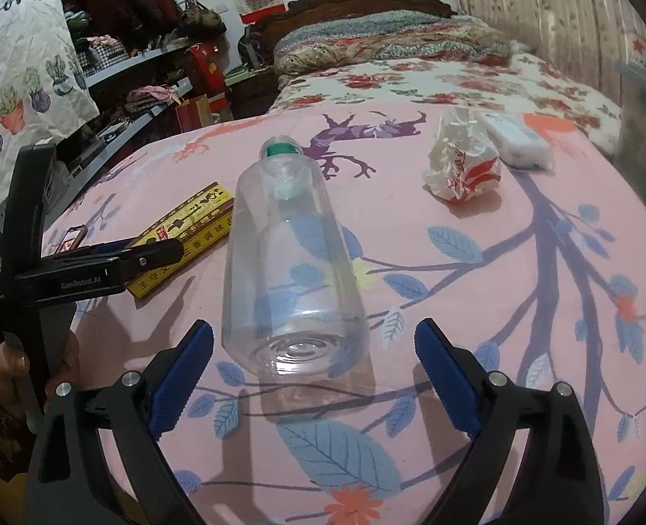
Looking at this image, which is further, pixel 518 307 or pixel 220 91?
pixel 220 91

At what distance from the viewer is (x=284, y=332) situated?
99mm

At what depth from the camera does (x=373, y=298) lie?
0.164m

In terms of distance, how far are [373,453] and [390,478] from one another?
0.017 metres

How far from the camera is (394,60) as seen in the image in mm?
1033

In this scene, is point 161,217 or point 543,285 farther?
point 161,217

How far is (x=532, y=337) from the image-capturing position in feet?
0.397

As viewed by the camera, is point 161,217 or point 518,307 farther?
point 161,217

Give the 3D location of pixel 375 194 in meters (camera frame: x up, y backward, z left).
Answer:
(0.059, -0.230, -0.046)

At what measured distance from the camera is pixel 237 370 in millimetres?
148

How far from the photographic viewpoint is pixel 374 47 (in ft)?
3.396

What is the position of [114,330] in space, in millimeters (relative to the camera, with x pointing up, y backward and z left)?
(-62, -181, 184)

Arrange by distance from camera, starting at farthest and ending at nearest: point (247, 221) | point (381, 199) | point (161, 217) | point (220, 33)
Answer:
1. point (220, 33)
2. point (161, 217)
3. point (381, 199)
4. point (247, 221)

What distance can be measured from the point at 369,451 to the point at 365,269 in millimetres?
114

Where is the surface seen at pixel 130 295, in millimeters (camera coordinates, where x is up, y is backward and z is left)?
(-33, -203, 178)

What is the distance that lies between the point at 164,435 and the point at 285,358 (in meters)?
0.109

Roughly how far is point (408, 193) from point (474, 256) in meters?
0.085

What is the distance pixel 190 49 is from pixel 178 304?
2.124m

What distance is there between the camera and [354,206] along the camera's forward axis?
22.4cm

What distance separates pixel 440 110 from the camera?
1.211 feet

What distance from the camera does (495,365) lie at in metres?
0.119

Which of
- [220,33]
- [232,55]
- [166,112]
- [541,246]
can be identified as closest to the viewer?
[541,246]

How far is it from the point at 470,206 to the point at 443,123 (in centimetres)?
7.2
